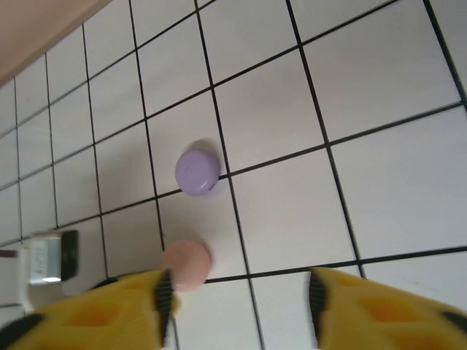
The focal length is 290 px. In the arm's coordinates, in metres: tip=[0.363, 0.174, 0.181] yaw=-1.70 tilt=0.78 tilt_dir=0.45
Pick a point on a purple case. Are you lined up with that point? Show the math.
Purple case: pixel (197, 172)
Spot straight below the gripper: (337, 246)
Offset right in the picture ≈ -0.124 m
Offset up in the picture ≈ 0.073 m
Picture right, in the arm's axes = (cos(yaw), sin(yaw)) = (cos(-1.70), sin(-1.70)) = (-0.129, -0.992)
Picture up, in the arm's axes = (-sin(yaw), cos(yaw)) = (0.992, -0.129)
Move = offset right * picture right + offset up * picture up = -0.124 * (-0.129, -0.992) + 0.073 * (0.992, -0.129) = (0.088, 0.114) m
Target = tip + move = (0.363, 0.174) + (0.088, 0.114) = (0.451, 0.288) m
Length of the move = sqrt(0.088^2 + 0.114^2) = 0.144 m
Lined up (within 0.02 m)? 0.144 >= 0.02, so no
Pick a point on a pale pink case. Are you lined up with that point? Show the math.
Pale pink case: pixel (186, 265)
Spot straight below the gripper: (337, 246)
Offset right in the picture ≈ -0.136 m
Offset up in the picture ≈ -0.018 m
Picture right, in the arm's axes = (cos(yaw), sin(yaw)) = (cos(-1.70), sin(-1.70)) = (-0.129, -0.992)
Picture up, in the arm's axes = (-sin(yaw), cos(yaw)) = (0.992, -0.129)
Move = offset right * picture right + offset up * picture up = -0.136 * (-0.129, -0.992) + (-0.018) * (0.992, -0.129) = (0.000, 0.137) m
Target = tip + move = (0.363, 0.174) + (0.000, 0.137) = (0.363, 0.311) m
Length of the move = sqrt(0.000^2 + 0.137^2) = 0.137 m
Lined up (within 0.02 m)? 0.137 >= 0.02, so no
